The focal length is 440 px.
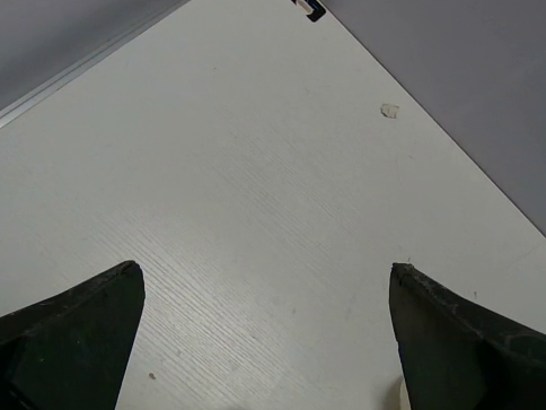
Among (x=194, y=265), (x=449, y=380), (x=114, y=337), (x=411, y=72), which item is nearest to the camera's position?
(x=449, y=380)

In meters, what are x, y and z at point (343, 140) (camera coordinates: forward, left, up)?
(0.553, -0.088, 0.080)

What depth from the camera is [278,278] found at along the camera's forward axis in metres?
0.461

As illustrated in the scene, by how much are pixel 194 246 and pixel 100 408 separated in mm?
325

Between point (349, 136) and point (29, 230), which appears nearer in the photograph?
point (29, 230)

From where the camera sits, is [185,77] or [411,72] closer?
[185,77]

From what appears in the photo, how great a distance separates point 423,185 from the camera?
0.582m

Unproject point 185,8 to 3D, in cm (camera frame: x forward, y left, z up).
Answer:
(52.2, 10.1, 22.8)

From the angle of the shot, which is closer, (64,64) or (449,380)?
(449,380)

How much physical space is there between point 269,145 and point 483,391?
1.454 feet

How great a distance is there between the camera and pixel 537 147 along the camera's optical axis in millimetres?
565

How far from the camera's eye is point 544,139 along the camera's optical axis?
1.816 feet

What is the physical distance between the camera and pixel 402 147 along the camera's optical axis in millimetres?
588

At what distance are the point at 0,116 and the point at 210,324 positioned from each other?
0.274 meters

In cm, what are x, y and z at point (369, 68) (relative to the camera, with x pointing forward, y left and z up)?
(61.0, -13.2, 18.6)

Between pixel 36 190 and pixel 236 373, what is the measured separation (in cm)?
24.7

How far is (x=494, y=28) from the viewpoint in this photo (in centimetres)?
50.3

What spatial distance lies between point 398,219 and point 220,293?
24.7 centimetres

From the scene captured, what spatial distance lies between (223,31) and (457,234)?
0.392 metres

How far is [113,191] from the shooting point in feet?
1.391

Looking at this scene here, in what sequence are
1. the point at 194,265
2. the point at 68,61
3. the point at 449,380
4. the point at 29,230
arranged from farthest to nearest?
the point at 68,61
the point at 194,265
the point at 29,230
the point at 449,380

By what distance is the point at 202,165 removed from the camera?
1.535 feet

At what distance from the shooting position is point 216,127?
48.9cm
